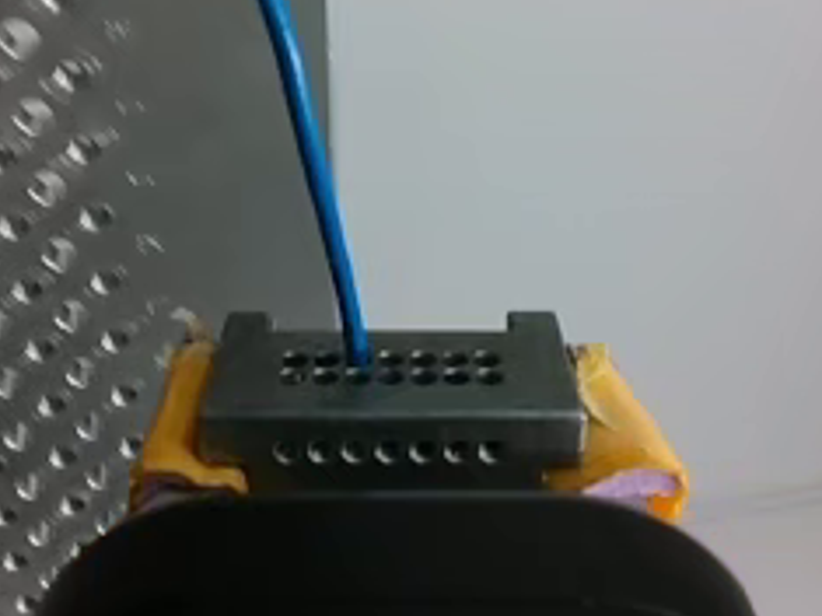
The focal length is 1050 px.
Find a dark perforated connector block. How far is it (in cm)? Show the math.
Position in the image: (456, 414)
Endpoints: (204, 400), (578, 400)
Apparent span = 578 − 204 = 374 px
Actual span ≈ 4.0 cm
Depth = focal length × actual span ÷ apparent span = 1050 × 4.0 ÷ 374 = 11.2 cm
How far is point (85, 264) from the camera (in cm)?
27.8
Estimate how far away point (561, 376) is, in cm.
11.6
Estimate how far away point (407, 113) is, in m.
1.002
